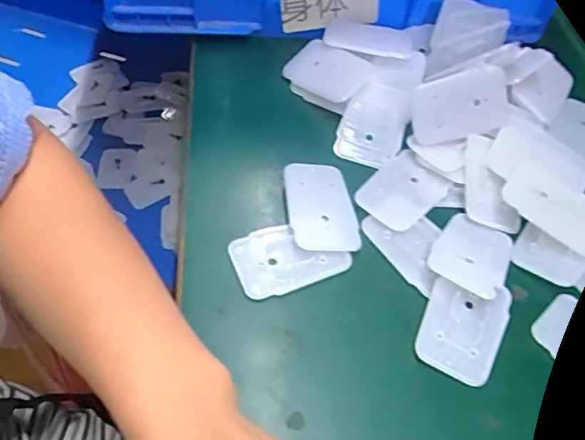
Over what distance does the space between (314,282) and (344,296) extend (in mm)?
19

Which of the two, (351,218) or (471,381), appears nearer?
(471,381)

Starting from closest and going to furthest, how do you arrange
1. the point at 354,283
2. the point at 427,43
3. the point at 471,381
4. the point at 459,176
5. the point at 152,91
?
the point at 471,381
the point at 354,283
the point at 459,176
the point at 427,43
the point at 152,91

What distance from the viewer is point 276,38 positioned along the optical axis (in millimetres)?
469

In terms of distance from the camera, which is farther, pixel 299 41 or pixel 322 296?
pixel 299 41

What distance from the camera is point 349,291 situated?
0.327m

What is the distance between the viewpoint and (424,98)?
38.4 cm

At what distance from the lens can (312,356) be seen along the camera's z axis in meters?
0.307

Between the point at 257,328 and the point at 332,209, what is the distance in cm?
9.3

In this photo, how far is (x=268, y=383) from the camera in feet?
0.953

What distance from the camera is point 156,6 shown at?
17.10 inches

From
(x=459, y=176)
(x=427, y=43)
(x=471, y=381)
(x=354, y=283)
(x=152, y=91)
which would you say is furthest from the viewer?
(x=152, y=91)

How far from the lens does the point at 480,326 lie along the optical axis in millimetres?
315

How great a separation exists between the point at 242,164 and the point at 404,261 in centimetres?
21.0

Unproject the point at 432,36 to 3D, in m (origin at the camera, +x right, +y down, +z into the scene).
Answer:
(0.115, -0.150, 0.450)

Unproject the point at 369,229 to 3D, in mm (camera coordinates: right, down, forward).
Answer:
(50, 6, 355)

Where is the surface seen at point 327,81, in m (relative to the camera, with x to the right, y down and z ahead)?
(0.027, -0.106, 0.420)

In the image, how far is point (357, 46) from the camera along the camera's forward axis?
1.423 ft

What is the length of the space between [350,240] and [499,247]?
0.097 m

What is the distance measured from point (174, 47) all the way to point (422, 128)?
1.795 feet

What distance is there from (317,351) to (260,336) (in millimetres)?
33

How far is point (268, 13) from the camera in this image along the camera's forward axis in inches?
17.79
